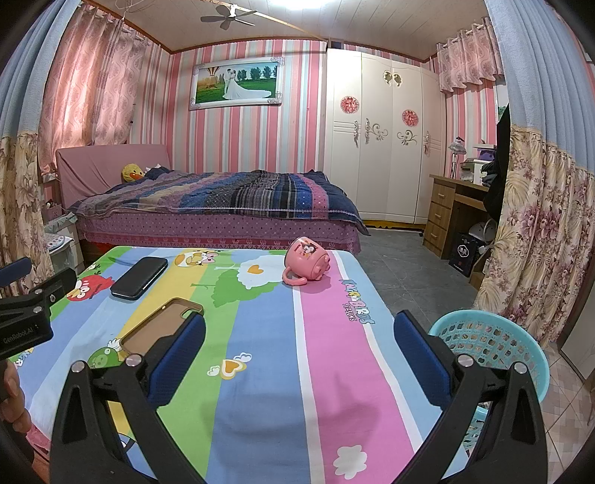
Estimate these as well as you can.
- Quick one: depth of the point at <114, 167>? Answer in m. Leave out the unit.
= 1.76
- Quick one: depth of the point at <417, 64>? Answer in m. Leave out the unit.
= 2.36
- Quick one: depth of the point at <230, 59>? Answer in m. Leave out the unit.
= 2.43
- Quick one: depth of the point at <315, 312>? Answer in m. Leave out the unit.
= 0.37
- Quick one: depth of the point at <406, 114>? Answer in m. Leave out the unit.
= 2.22
- Quick one: depth of the point at <442, 197>? Answer in m. Leave out the unit.
= 1.82
- dist the point at <230, 59> to the point at <442, 197>? Answer in m. Leave out the unit.
= 3.25
